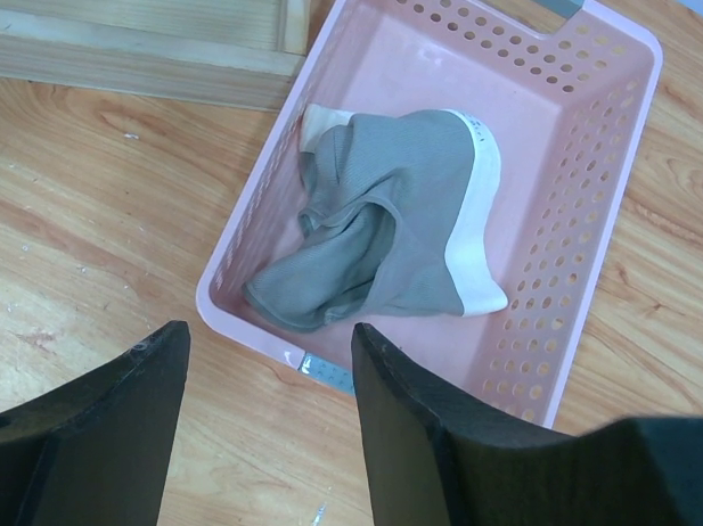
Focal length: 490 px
tool tip to the pink basket near x=607, y=171 - 28 cm.
